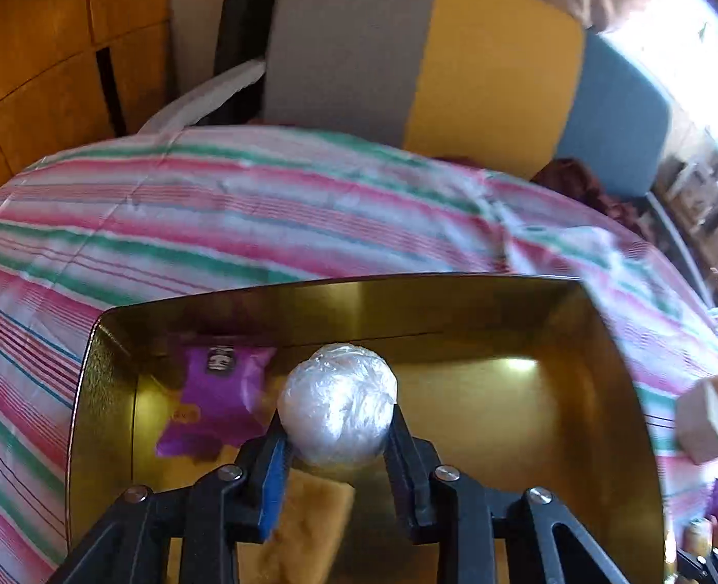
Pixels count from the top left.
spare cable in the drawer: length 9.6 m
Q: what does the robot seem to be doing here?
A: moving an item into or out of a container
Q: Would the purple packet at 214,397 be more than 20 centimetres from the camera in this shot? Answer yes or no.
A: No.
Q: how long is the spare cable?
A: 9.6 m
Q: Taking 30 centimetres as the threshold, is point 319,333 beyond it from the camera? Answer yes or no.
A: No.
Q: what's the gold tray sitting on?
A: a striped cloth
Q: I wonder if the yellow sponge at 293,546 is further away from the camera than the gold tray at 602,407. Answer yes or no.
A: No.
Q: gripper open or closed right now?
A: It's partly closed, gripping an object between its fingers.
